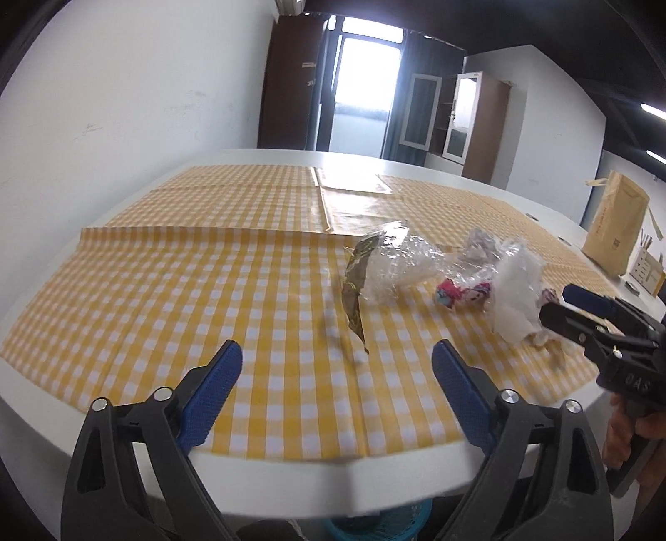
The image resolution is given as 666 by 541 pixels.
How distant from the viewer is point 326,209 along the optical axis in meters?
0.43

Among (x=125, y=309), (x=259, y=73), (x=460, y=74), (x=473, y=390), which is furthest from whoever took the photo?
(x=460, y=74)

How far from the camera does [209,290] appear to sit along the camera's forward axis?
22.2cm

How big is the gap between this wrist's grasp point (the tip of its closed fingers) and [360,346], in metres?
0.07

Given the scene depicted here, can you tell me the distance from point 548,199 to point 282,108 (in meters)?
2.98

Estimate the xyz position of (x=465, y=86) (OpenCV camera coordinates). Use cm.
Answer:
(140.4, -206.0, 195.4)

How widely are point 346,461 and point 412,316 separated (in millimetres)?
148

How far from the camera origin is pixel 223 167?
2.112 ft

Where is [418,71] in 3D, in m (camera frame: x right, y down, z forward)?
(1.054, -2.633, 2.397)

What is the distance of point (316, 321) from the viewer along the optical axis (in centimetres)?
21.1

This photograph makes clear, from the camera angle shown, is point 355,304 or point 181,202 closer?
point 355,304

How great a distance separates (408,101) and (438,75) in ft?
2.04

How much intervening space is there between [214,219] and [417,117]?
10.848ft

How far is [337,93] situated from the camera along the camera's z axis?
2.85 meters

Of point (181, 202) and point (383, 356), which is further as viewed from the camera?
point (181, 202)

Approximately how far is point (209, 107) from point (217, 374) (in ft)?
4.09

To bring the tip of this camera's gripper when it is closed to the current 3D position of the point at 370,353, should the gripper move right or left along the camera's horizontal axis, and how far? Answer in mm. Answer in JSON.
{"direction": "right", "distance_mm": 26}

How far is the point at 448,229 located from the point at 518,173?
2.37m

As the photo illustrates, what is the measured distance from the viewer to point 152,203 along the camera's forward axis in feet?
1.29

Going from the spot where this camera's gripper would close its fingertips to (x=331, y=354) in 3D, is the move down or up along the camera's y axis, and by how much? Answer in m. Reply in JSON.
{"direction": "down", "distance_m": 0.024}

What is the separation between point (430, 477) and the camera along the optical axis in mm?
110

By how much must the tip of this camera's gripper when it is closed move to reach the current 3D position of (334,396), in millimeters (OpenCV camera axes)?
(-2, 45, 24)

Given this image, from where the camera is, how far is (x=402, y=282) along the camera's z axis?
239mm

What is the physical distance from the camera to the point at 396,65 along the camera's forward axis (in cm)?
247.2

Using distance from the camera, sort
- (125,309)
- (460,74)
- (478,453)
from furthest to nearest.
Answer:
1. (460,74)
2. (125,309)
3. (478,453)

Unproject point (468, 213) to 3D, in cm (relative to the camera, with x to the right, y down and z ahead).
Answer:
(33.0, -15.5, 56.8)
